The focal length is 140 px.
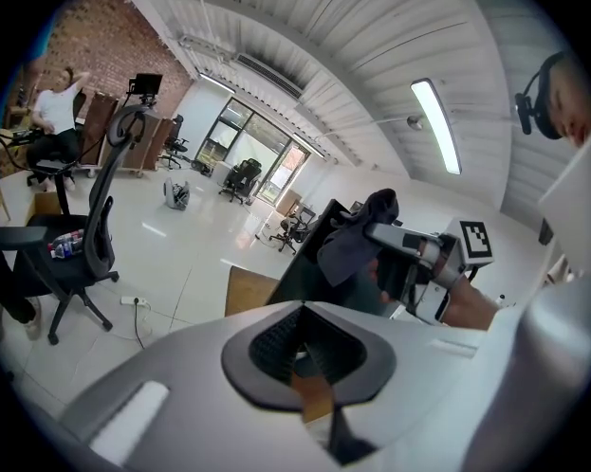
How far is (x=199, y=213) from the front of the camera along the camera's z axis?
210.2cm

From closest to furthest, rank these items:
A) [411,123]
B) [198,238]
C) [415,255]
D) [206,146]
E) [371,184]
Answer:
[415,255] → [411,123] → [198,238] → [371,184] → [206,146]

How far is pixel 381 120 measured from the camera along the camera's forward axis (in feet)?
4.838

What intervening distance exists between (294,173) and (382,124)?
12.799 feet

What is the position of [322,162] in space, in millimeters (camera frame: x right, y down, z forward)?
(999, -2791, 5012)

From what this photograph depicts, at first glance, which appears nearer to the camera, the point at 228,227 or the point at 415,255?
the point at 415,255

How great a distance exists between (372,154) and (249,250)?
346.1 cm

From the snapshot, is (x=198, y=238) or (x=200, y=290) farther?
(x=198, y=238)

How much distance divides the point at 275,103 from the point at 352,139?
2542mm

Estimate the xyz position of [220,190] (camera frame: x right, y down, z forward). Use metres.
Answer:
(-1.890, -1.129, 3.292)

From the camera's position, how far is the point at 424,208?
1955 mm

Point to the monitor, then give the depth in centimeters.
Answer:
(301, 276), 23.3 centimeters

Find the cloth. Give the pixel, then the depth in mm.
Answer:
(351, 244), 188 mm

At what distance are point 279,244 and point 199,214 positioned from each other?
1606 mm

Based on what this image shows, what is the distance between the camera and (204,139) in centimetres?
386.5

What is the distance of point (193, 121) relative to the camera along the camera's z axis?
10.790 ft

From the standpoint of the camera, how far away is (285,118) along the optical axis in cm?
392.2

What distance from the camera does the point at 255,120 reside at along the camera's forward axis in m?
4.042

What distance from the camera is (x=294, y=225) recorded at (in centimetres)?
261.2
